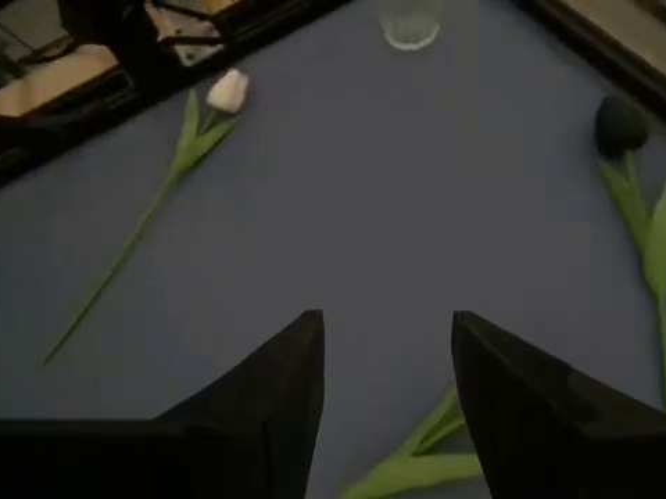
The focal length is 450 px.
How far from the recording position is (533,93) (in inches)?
15.43

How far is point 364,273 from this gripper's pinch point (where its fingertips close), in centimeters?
24.4

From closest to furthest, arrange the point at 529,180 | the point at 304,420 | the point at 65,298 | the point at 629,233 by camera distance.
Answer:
the point at 304,420, the point at 629,233, the point at 529,180, the point at 65,298

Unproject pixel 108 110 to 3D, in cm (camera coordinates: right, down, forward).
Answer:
(-24.5, -15.3, 50.0)

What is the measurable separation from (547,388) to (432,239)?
0.289 m

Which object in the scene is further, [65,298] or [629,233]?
[65,298]

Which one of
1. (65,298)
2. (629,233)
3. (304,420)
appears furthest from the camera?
(65,298)

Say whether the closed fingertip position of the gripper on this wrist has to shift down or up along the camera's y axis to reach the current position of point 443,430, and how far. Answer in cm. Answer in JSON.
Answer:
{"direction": "down", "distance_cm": 9.5}

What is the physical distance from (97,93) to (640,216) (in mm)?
547

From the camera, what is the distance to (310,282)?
0.361 meters

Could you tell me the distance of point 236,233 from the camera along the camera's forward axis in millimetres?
401

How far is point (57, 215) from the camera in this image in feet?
1.533

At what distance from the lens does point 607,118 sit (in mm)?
334

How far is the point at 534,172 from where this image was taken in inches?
14.00

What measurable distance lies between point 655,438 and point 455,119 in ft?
1.270

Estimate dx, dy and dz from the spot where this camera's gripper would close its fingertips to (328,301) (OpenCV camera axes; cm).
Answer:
(-1.8, 2.1, 24.0)

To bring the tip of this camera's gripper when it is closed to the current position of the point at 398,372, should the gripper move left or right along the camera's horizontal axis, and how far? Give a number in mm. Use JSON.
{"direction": "right", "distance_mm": 31}

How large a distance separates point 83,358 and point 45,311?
0.072 meters

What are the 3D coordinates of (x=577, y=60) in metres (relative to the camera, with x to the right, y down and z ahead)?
(0.221, -0.171, 0.396)

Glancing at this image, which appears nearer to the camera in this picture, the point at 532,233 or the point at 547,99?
the point at 532,233

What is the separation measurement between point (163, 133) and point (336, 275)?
0.870 feet

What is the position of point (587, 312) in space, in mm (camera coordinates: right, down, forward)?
(172, 43, 297)

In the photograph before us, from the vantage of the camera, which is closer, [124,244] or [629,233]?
[629,233]

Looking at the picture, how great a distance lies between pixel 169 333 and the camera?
1.215ft

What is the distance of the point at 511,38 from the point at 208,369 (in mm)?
407

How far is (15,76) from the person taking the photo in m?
0.621

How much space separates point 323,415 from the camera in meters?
0.310
